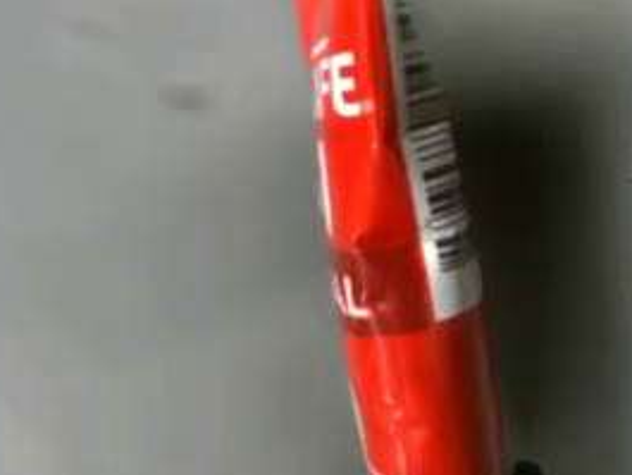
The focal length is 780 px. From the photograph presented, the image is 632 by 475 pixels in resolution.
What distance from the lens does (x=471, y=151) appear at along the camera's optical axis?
120 millimetres

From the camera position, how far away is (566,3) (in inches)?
4.34

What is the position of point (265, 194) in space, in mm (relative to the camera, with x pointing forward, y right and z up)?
(131, -8, 7)

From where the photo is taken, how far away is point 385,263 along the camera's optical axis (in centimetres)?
7.1

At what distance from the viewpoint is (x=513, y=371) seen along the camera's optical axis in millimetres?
126

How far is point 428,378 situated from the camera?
0.233 feet

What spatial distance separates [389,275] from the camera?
0.07m

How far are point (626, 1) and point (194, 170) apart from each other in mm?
74

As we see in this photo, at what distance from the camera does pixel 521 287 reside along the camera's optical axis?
0.402ft

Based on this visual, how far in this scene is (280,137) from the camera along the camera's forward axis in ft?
0.42

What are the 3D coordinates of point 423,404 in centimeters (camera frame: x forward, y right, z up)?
(7.1, 1.0, -1.5)

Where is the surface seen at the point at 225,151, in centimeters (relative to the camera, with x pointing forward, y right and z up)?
(13.2, -1.4, 1.4)

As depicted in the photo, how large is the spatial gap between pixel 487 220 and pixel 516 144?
13 mm

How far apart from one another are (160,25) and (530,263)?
0.232 ft

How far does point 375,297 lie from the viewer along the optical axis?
0.07 metres
